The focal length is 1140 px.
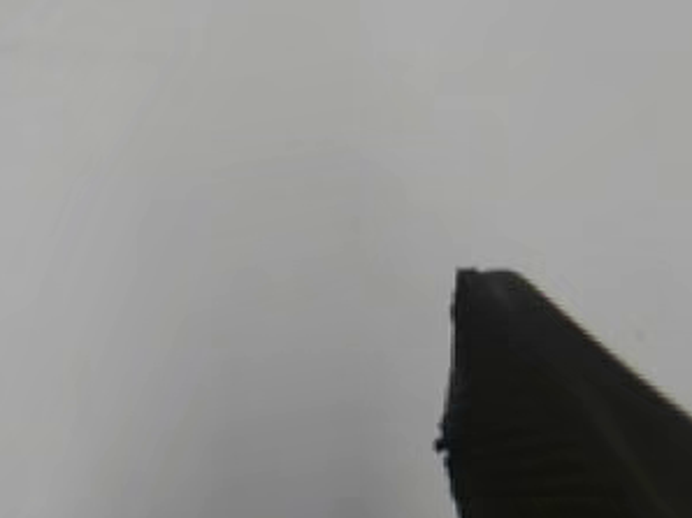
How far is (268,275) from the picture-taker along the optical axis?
39.0 cm

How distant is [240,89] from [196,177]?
44mm

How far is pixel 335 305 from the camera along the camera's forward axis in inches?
15.30

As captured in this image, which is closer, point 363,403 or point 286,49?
point 363,403

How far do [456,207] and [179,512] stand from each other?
147 mm

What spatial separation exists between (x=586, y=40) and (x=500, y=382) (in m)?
0.384

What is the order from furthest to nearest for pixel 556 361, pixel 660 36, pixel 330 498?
pixel 660 36 → pixel 330 498 → pixel 556 361

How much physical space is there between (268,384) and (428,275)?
7.0 cm

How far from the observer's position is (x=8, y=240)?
0.380 m

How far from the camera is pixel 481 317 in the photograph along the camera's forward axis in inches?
4.36

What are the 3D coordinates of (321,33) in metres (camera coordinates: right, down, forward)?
(-0.009, -0.089, 0.449)

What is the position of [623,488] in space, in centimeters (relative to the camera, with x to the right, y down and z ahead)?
(1.9, 1.6, 8.4)

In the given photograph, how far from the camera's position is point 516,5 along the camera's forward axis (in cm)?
47.3

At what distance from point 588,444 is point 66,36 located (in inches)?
14.71

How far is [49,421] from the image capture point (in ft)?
1.156

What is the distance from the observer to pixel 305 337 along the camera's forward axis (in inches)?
15.00

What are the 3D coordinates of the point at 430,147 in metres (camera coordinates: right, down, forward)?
(0.032, -0.042, 0.429)

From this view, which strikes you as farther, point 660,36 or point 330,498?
point 660,36

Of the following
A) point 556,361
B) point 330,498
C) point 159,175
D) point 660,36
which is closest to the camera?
point 556,361

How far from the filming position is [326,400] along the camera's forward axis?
1.220ft

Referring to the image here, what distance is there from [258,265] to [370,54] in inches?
4.24

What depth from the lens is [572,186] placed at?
1.410ft

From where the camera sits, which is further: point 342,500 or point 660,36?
point 660,36
